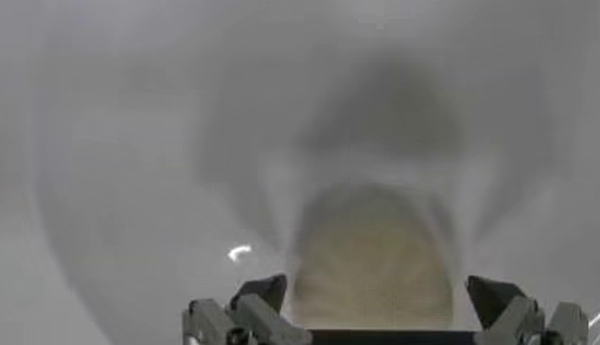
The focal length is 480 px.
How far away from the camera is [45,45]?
9.33 inches

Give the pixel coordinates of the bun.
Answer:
[373, 260]

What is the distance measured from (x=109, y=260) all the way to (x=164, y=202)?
0.130ft

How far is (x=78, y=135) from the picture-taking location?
24.6 cm

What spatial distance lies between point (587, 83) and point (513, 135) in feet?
0.16

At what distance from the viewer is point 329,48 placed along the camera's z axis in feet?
0.80

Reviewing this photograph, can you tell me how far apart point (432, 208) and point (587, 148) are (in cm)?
9.2

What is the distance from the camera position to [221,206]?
251 mm

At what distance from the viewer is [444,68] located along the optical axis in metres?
0.24

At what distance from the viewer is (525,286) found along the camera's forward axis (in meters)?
0.25

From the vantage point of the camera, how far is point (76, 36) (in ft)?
0.78

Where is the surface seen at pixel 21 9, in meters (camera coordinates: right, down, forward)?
(-0.138, -0.081, 0.253)

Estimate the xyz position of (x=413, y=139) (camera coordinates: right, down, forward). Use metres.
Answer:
(0.061, -0.017, 0.248)

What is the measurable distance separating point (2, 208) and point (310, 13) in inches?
7.29

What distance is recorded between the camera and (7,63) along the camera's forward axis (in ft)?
0.84
